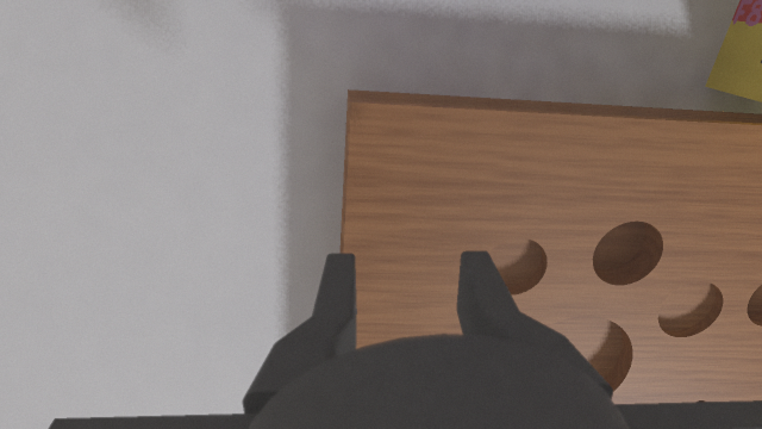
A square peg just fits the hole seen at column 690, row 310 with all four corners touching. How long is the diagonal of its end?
~2.5 centimetres.

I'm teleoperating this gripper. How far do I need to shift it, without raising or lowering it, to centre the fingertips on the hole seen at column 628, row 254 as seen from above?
~8.2 centimetres.

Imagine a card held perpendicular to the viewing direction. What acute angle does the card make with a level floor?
~25 degrees.

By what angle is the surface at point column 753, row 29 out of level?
~90 degrees.

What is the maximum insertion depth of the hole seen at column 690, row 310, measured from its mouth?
~0.4 centimetres.

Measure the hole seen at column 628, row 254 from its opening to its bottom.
~1.1 centimetres.

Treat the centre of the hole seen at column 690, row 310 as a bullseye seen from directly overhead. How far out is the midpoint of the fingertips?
~11.7 centimetres.

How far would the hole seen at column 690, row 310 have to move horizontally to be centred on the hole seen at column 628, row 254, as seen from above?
~3.9 centimetres.

